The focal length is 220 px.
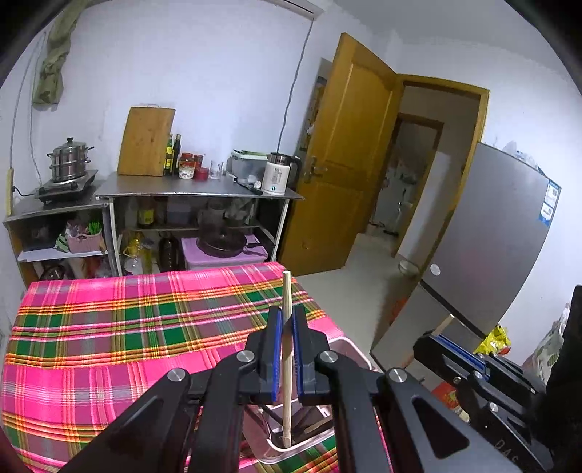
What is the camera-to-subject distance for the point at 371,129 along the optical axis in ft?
4.791

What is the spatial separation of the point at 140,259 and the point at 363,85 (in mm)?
1930

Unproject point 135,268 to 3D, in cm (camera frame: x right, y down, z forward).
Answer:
(-93.9, 8.4, 113.5)

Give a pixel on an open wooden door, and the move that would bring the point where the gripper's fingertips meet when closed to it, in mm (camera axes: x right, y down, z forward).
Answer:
(338, 153), offset (354, -746, 1302)

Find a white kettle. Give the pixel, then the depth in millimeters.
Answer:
(276,177), 1200 millimeters

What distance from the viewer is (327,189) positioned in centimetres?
155.0

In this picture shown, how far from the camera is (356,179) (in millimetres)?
1665

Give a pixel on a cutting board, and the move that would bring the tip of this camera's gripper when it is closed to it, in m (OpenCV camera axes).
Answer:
[146,140], offset (-0.861, -0.723, 0.888)

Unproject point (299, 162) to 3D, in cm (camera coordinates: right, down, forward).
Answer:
(6.2, -53.8, 123.0)

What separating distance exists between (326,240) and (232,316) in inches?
59.14

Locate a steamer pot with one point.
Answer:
(69, 160)

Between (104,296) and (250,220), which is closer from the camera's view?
(104,296)

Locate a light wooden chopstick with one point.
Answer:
(287,364)

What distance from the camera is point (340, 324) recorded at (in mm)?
1501

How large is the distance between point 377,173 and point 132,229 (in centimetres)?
195.3

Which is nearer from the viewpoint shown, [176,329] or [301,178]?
[176,329]

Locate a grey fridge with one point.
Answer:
(484, 247)

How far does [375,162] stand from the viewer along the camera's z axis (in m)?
1.682

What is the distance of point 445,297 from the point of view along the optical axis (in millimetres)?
873

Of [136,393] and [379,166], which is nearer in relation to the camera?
[136,393]

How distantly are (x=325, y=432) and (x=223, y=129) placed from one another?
158.3 centimetres

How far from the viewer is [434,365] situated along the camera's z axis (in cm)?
10.0

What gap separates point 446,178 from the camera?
2.109 metres
